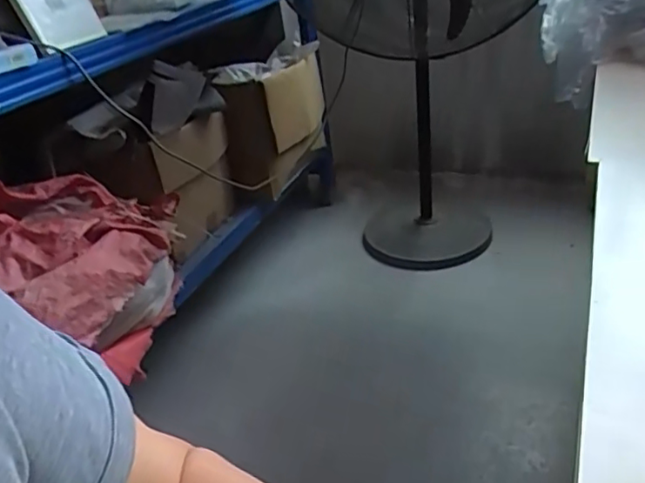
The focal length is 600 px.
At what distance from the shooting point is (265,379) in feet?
6.769

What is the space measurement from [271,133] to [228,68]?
8.09 inches

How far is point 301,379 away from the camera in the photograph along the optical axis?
2038 millimetres

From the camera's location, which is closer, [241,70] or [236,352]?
[241,70]

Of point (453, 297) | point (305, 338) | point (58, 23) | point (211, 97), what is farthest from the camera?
point (305, 338)

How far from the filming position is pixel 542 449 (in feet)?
4.089

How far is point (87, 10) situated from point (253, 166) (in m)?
0.569

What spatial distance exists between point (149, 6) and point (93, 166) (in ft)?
1.195

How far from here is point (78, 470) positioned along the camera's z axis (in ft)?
0.818

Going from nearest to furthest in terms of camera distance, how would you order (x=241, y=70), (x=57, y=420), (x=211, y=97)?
(x=57, y=420) → (x=211, y=97) → (x=241, y=70)

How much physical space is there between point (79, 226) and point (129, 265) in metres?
0.121

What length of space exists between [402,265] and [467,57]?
666 millimetres

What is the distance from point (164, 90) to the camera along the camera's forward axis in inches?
49.14

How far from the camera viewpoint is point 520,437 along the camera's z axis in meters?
1.278

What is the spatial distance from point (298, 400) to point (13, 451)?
1883 mm

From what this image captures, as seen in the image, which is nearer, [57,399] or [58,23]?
[57,399]

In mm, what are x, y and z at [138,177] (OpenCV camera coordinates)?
(-384, -135, 1254)

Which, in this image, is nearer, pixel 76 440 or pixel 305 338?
pixel 76 440

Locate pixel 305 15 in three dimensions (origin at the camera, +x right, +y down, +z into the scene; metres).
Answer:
(-0.050, -0.645, 1.677)

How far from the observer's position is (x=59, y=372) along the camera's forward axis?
257mm

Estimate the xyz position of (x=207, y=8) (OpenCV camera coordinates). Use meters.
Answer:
(-0.262, -0.532, 1.348)

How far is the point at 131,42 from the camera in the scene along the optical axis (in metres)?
1.230

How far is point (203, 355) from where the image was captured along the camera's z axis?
87.53 inches
